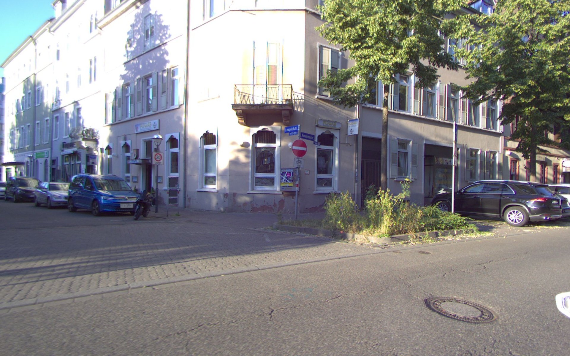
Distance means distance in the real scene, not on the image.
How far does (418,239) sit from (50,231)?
396 inches

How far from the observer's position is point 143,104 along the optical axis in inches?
760

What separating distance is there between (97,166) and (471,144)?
2890 cm

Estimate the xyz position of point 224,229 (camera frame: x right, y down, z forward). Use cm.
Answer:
(-191, 146, 894)

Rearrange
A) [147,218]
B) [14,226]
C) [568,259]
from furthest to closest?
[147,218], [14,226], [568,259]

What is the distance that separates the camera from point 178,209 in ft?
47.3

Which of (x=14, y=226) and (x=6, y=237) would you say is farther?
(x=14, y=226)

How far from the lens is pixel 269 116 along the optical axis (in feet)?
46.3

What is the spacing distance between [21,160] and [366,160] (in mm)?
42153

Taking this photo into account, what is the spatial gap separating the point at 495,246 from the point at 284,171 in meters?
8.62

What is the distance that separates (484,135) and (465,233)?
57.2 feet

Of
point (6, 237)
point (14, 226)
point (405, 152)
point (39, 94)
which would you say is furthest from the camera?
point (39, 94)

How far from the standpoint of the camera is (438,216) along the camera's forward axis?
9707mm

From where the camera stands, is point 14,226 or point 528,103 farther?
point 528,103

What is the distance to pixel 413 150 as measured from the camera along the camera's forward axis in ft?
59.7

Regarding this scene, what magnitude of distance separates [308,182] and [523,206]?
28.5 feet

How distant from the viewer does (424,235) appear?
8.15 metres

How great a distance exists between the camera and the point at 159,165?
58.5 feet

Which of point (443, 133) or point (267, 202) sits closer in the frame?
point (267, 202)

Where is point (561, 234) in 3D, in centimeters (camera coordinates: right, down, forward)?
(844, 162, 899)

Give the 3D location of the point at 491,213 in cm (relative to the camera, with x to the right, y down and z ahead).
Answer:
(866, 134, 1240)

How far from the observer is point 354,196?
15.9 metres

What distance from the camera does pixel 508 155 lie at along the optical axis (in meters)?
24.2
